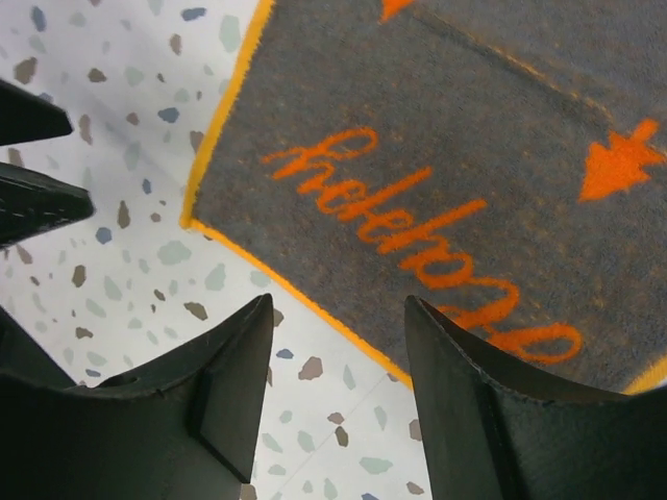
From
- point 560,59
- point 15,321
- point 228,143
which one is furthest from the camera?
point 15,321

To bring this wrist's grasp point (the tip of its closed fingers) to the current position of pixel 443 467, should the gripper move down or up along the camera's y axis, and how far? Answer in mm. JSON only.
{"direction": "down", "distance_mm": 32}

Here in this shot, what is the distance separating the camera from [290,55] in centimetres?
21.1

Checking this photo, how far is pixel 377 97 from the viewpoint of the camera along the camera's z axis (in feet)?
0.656

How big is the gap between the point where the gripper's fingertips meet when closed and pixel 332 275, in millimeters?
79

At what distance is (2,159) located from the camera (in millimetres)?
308

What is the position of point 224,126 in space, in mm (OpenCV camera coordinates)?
(-67, -74, 233)

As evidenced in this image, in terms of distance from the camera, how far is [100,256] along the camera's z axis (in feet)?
0.961

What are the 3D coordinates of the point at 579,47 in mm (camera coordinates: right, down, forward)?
(98, -86, 167)

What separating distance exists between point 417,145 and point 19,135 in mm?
201

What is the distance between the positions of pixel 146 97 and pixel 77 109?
0.061 m

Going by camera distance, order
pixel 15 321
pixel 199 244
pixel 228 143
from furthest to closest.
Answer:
pixel 15 321
pixel 199 244
pixel 228 143

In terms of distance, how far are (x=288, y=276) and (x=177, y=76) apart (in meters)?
0.134

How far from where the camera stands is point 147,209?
26.8 centimetres

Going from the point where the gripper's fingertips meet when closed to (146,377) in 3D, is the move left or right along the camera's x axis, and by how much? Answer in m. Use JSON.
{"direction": "left", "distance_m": 0.035}

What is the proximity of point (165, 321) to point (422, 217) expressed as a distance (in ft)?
0.633

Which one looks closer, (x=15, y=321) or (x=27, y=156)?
(x=27, y=156)

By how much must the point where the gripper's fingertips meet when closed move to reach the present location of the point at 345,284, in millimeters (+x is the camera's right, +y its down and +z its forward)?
(3, -2, 78)

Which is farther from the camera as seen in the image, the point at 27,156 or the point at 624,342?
the point at 27,156

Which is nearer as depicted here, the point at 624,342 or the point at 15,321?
the point at 624,342

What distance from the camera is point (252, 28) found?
215mm

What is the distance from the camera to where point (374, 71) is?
19.8 cm

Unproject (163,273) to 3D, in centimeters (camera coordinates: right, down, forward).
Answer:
(-12.0, 1.1, 27.5)

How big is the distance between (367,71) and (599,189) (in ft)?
0.388

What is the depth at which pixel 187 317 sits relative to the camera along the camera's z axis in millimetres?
275

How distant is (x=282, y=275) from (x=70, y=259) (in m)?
0.182

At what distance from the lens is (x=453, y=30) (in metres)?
0.182
